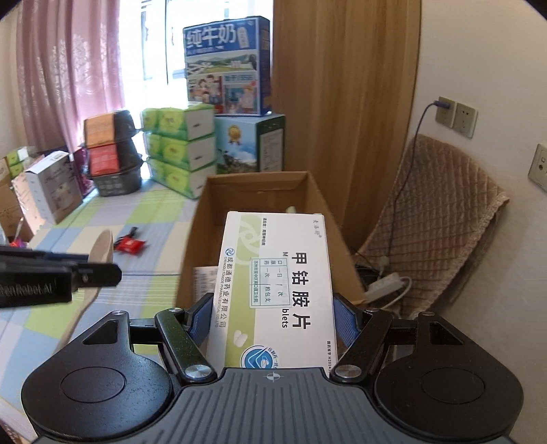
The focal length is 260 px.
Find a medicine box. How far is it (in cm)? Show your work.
Pixel: (272, 316)
Edges: (214, 291), (332, 293)
Size in pixels = √((332 - 214)² + (293 - 291)²) = 118 px
Actual size ≈ 6.2 cm
Depth = focal length · actual size / size in pixels = 260 · 6.2 / 118 = 13.7 cm
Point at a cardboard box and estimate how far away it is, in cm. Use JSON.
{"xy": [251, 191], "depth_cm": 52.5}
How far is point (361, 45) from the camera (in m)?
0.590
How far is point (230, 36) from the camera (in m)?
0.484
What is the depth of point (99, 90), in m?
1.170
